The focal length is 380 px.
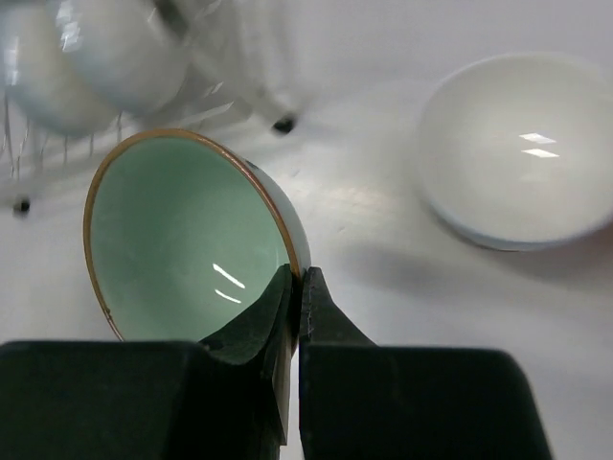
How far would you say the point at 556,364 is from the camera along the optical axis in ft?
0.89

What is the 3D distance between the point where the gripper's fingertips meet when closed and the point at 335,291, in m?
0.19

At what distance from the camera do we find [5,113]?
49.8 centimetres

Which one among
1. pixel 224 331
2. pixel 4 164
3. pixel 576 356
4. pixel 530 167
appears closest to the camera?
pixel 224 331

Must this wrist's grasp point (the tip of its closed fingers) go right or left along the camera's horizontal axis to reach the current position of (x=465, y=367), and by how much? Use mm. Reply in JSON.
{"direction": "right", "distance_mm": 19}

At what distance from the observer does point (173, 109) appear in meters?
0.41

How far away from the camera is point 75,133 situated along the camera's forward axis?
1.119 feet

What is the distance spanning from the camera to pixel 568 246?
27.4 cm

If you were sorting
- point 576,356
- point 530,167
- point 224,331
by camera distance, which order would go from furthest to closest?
point 576,356 → point 530,167 → point 224,331

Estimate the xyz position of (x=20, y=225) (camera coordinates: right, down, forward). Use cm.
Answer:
(-37.6, -0.3, 47.6)

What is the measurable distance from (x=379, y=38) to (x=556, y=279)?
24.7 centimetres

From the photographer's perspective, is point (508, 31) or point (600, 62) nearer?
point (600, 62)

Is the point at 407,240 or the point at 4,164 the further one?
the point at 4,164

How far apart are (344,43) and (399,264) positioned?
0.21m

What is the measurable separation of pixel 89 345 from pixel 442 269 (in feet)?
0.97

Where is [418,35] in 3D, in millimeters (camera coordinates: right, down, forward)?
(90, -167, 323)

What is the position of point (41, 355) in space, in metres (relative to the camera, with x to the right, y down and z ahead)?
(-0.025, 0.011, 0.034)

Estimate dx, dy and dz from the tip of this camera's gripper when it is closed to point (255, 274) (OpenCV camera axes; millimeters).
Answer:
(-24, 5, 40)

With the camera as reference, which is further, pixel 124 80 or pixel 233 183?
pixel 124 80

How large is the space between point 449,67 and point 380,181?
110 millimetres

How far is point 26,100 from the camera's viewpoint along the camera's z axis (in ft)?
0.99

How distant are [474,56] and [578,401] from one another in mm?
273

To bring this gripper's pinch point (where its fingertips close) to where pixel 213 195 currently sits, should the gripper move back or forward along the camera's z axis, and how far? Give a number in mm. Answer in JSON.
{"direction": "forward", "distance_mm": 36}

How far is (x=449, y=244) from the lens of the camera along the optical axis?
0.990 feet

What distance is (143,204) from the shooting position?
7.28 inches

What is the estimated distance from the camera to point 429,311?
30.3cm

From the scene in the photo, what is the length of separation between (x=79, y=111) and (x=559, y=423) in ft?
1.49
